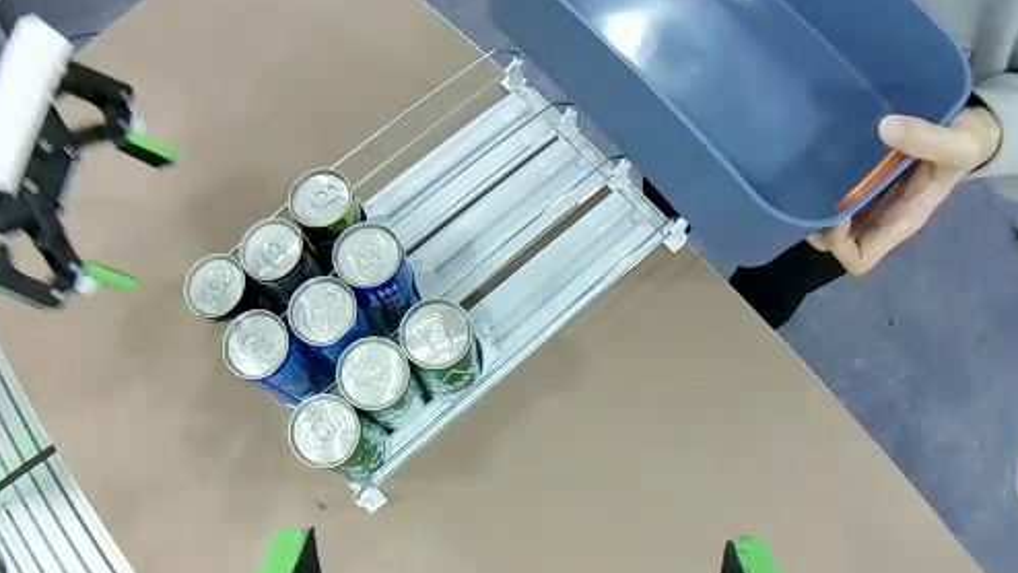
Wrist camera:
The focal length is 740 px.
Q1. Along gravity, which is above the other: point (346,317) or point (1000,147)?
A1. The one that's higher is point (1000,147).

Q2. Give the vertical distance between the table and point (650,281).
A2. Point (650,281) is 0.0 centimetres above the table.

